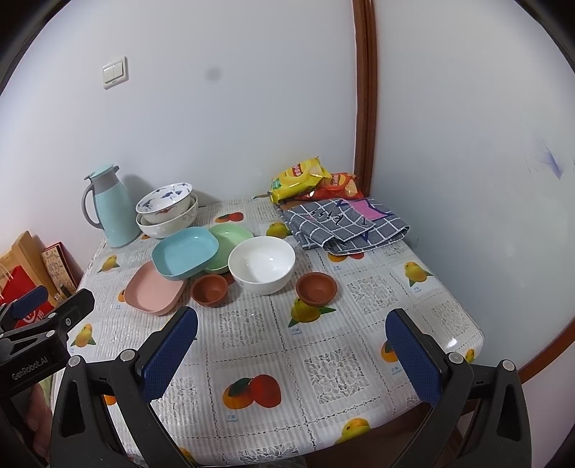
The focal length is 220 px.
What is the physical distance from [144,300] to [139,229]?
309 millimetres

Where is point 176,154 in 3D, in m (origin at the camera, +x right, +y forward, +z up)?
(-0.355, 0.575, 0.281)

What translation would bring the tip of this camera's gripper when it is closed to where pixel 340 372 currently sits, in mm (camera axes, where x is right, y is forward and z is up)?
(70, 150, -146)

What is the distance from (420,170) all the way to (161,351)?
26.19 inches

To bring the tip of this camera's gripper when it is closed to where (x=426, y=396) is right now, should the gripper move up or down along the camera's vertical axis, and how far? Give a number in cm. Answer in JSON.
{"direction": "down", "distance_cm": 2.2}

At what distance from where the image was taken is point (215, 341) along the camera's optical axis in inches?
12.64

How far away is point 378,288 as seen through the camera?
0.393 metres

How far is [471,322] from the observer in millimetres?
307

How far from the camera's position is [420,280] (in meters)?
0.395

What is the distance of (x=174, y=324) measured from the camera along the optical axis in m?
0.088

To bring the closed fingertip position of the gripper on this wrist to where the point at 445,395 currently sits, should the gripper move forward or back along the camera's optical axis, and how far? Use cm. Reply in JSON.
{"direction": "back", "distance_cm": 8.3}

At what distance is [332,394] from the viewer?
0.827 feet

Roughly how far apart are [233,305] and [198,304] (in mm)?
69

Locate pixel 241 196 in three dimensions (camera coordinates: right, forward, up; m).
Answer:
(-0.169, 0.724, 0.165)

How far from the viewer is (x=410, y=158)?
1.797ft

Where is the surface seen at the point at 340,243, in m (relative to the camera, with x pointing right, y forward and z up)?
(0.105, 0.471, 0.005)

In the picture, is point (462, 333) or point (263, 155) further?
point (263, 155)

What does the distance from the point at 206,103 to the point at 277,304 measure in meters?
0.583

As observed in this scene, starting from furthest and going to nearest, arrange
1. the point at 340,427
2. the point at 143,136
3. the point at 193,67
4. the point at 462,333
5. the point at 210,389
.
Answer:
the point at 143,136
the point at 193,67
the point at 462,333
the point at 210,389
the point at 340,427

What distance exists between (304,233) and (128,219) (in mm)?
515

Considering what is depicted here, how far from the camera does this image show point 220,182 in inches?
26.60

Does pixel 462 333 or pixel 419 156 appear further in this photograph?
pixel 419 156

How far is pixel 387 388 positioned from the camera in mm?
248

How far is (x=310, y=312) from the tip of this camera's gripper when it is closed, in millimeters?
251

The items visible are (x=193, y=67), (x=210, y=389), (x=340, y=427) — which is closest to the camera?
(x=340, y=427)

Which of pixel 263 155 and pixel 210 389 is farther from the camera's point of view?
pixel 263 155

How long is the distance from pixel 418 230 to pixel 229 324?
57.3 cm
